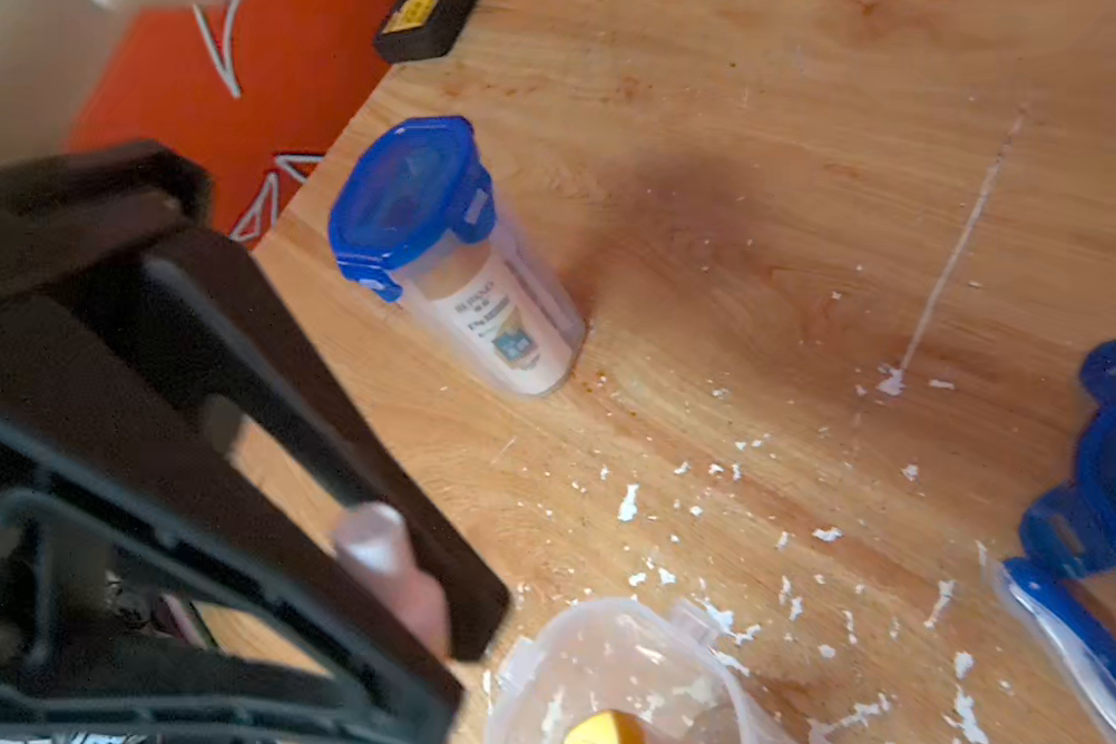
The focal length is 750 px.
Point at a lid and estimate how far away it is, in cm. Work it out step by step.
Pixel: (415, 192)
Edge pixels: (334, 254), (478, 156)
Apparent span = √((478 - 334)² + (254 - 156)²) = 174 px
Actual span ≈ 8.2 cm
Distance from the camera = focal length × actual span / apparent span = 750 × 8.2 / 174 = 35.3 cm
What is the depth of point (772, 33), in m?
0.494
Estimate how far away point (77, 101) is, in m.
0.122
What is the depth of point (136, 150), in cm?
13.5
